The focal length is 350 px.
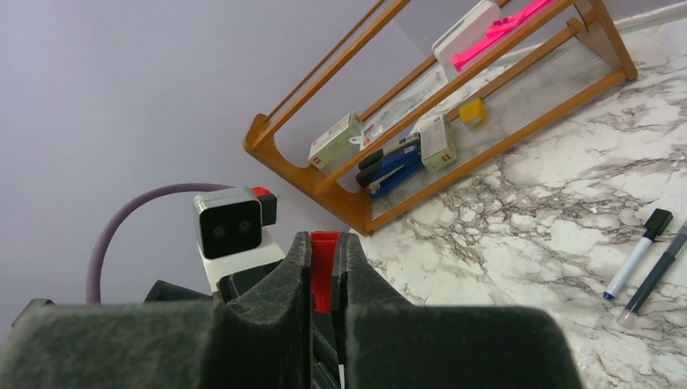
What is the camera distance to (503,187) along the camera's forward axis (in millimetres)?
525

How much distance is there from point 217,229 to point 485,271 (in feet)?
1.198

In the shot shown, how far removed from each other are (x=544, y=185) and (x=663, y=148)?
12.7 cm

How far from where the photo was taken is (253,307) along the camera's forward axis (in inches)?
2.88

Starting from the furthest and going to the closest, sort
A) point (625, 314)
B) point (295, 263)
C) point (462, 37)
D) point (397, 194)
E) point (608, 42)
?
point (397, 194)
point (462, 37)
point (608, 42)
point (625, 314)
point (295, 263)

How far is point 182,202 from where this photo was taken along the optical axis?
66.4cm

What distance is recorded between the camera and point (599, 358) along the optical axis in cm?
32.3

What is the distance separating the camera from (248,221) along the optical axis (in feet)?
0.803

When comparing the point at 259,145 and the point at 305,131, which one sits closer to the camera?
the point at 259,145

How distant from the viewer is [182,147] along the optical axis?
2.144 ft

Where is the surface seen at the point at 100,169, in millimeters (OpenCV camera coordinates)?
(-423, -47, 598)

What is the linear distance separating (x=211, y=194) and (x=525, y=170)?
17.63 inches

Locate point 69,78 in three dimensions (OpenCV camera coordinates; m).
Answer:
(-0.452, -0.194, 0.567)

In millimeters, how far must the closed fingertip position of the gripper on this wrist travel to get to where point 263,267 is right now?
97

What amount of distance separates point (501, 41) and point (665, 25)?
236mm

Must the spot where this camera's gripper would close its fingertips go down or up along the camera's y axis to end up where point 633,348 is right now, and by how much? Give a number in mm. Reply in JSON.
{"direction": "down", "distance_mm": 116}

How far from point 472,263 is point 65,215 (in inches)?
25.86

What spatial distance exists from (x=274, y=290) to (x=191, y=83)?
0.668 metres

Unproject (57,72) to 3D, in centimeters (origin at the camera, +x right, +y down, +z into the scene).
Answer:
(-46.5, -20.1, 56.0)

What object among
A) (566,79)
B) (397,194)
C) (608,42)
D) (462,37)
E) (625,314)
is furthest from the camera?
(397,194)

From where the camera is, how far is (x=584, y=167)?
1.458 feet

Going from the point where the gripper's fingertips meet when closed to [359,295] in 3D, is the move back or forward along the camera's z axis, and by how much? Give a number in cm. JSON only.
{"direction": "back", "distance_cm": 6.8}

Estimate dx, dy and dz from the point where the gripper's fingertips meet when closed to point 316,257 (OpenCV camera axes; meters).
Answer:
(-0.003, 0.001, -0.039)

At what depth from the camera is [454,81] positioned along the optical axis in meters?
0.489

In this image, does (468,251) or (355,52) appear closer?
(355,52)

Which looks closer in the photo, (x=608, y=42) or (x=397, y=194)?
(x=608, y=42)

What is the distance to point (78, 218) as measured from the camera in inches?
23.25
